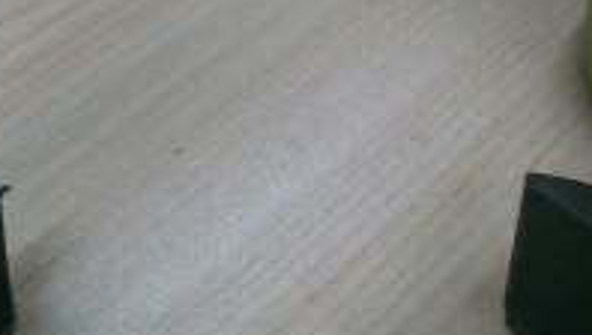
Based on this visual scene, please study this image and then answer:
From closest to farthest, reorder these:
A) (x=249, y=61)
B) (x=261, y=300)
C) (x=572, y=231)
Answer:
(x=572, y=231) → (x=261, y=300) → (x=249, y=61)

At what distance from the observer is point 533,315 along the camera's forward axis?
91 mm

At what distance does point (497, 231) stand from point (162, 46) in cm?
7.1

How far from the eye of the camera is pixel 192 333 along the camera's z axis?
0.10 metres

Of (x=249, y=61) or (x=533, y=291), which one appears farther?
(x=249, y=61)

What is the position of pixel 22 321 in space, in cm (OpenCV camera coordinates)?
(-4.3, 2.4, 9.8)

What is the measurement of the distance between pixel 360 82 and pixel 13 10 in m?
0.07

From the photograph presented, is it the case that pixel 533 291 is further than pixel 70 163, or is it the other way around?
pixel 70 163

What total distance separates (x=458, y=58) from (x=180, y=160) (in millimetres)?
59

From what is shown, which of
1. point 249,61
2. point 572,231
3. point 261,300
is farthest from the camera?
point 249,61

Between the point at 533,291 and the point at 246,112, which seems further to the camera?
the point at 246,112

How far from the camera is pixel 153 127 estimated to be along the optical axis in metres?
0.12

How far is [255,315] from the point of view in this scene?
10.3 centimetres

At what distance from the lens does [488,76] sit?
0.13m

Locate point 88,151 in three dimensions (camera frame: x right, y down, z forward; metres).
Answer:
(-0.038, -0.003, 0.113)

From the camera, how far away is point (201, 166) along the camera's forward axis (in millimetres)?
115

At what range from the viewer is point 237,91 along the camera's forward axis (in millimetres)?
124

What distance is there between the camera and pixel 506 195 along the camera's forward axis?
120 millimetres

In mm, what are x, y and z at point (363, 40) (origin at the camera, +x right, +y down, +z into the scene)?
(13, -25, 133)

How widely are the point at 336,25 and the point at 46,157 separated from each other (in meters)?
0.06

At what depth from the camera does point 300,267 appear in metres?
0.11

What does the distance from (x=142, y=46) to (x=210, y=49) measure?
0.01 m

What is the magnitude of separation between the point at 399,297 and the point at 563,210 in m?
0.03
